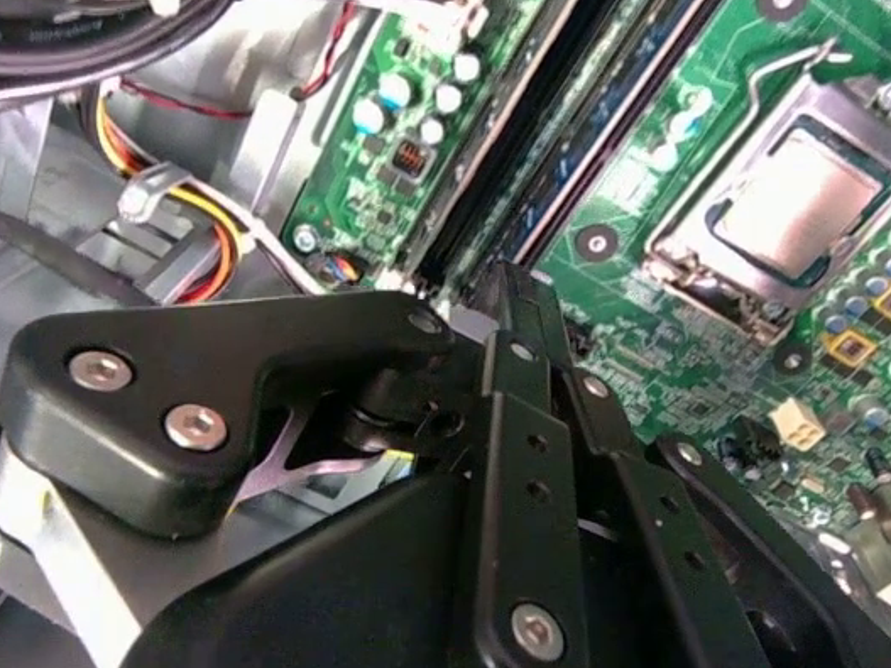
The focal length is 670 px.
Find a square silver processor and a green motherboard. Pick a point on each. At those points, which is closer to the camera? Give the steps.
Square silver processor: at (803, 197), depth ≈ 17.7 cm
Green motherboard: at (880, 374), depth ≈ 21.1 cm
Comparison: 17.7 < 21.1
Closer to the camera: square silver processor
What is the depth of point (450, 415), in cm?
11.2
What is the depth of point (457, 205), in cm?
18.1
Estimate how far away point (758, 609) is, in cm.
10.2
